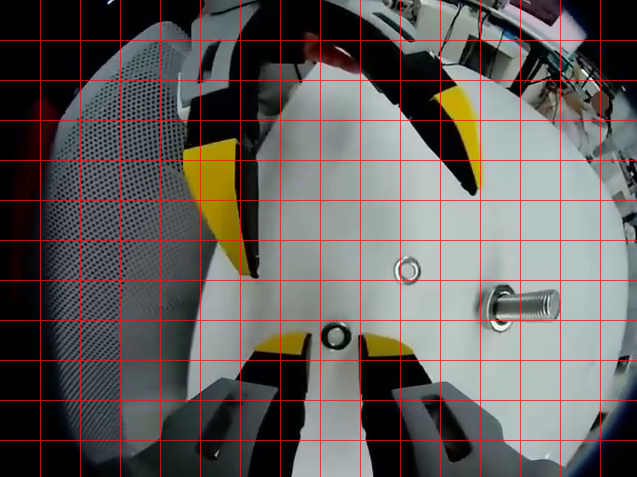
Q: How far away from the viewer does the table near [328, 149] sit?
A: 0.168 metres
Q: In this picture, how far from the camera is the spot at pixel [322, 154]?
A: 0.167 metres
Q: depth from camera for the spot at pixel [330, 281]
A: 0.140 metres
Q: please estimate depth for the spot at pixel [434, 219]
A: 0.148 metres
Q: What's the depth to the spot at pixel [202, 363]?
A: 0.127 metres
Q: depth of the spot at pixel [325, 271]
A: 0.142 metres
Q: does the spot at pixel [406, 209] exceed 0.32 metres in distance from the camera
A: nope
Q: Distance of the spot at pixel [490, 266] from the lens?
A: 0.135 metres
